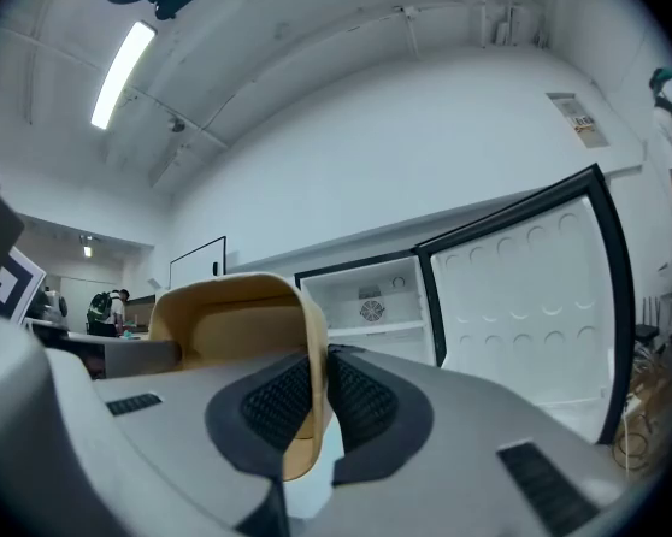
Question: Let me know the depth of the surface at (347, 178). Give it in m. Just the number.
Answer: 1.151

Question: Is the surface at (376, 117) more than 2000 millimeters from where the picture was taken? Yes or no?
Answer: No.

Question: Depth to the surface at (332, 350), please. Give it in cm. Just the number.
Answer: 10.1

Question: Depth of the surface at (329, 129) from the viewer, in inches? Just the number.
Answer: 49.1

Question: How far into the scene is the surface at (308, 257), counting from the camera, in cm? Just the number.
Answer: 128.2

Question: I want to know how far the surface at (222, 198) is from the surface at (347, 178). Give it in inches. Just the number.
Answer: 56.2

